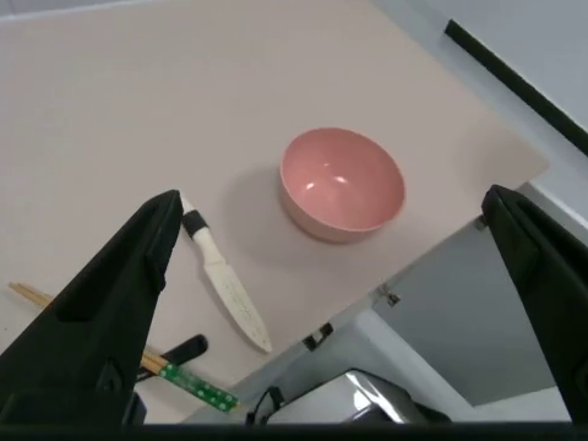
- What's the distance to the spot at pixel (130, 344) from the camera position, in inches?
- 3.6 in
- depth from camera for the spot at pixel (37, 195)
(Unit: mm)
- 449 mm
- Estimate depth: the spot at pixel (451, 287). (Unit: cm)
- 92.9 cm
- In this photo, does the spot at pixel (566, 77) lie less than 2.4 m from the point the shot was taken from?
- Yes
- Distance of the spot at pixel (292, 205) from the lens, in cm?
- 43.1 cm
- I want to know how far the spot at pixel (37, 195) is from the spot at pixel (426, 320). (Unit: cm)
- 93.2 cm
